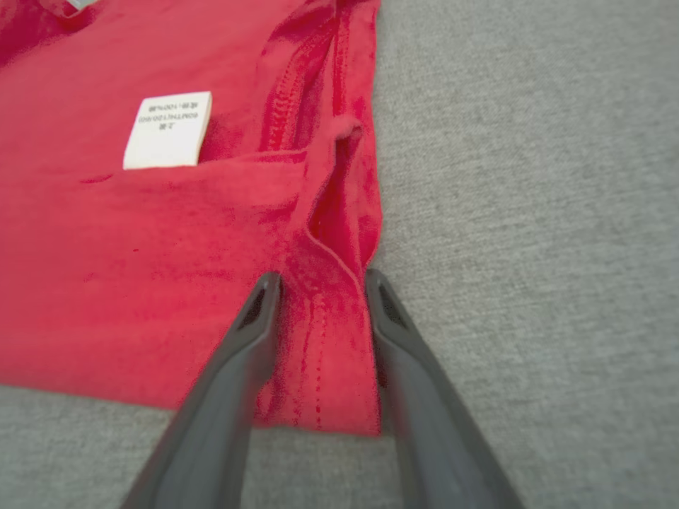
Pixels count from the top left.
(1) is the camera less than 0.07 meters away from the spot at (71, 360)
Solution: No
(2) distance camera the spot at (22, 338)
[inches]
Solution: It's 4.0 inches away.
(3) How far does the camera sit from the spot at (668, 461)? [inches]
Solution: Approximately 2.7 inches.
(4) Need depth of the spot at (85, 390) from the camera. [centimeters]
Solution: Roughly 9.3 centimeters from the viewpoint.
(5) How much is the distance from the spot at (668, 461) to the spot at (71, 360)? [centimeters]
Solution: Somewhere around 14.5 centimeters.
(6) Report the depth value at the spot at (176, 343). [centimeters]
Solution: About 9.4 centimeters.
